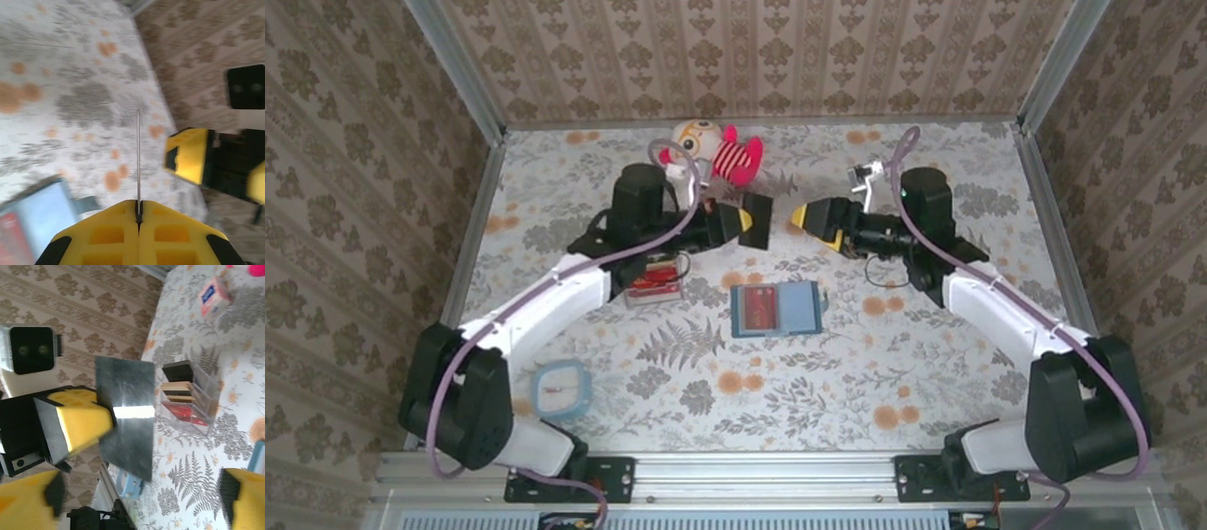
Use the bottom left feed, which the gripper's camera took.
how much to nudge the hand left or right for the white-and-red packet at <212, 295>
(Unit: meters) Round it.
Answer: 0.14 m to the right
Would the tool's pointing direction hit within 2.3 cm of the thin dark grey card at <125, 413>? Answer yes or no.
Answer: yes
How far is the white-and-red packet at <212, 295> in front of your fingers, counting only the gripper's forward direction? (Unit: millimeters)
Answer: 386 mm
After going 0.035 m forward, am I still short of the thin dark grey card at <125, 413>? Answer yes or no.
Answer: yes
